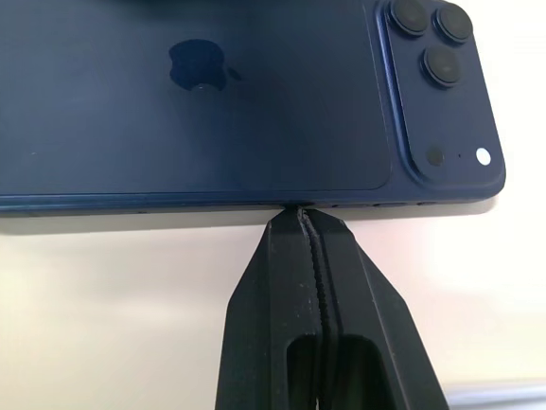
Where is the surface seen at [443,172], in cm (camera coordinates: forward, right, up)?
(10.8, 4.9, 0.9)

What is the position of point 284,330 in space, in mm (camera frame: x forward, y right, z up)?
(56, 2, -19)

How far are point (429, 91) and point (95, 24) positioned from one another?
96 mm

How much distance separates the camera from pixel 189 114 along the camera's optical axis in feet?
0.294

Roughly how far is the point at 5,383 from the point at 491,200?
0.145 metres

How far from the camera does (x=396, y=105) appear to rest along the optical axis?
11.0 centimetres

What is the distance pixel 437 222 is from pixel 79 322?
100 mm

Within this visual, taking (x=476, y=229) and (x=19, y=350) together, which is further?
(x=476, y=229)

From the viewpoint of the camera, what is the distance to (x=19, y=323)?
7.8 cm

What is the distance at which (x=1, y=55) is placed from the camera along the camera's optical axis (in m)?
0.081

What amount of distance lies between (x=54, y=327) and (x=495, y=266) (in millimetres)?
124

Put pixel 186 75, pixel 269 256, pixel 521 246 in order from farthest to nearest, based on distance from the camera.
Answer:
1. pixel 521 246
2. pixel 186 75
3. pixel 269 256

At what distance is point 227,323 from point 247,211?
0.038m

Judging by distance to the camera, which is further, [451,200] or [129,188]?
[451,200]

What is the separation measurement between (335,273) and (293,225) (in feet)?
0.057

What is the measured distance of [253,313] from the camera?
0.061 m

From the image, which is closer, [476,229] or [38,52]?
[38,52]

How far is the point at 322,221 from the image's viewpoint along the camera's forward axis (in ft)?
0.274

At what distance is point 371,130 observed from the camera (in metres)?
0.105

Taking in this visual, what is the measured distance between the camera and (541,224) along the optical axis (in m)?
0.129

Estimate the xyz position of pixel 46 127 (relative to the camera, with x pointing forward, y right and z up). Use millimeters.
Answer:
(80, -50, 17)

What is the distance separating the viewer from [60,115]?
82 millimetres

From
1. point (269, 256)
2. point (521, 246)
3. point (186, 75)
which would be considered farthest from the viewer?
point (521, 246)
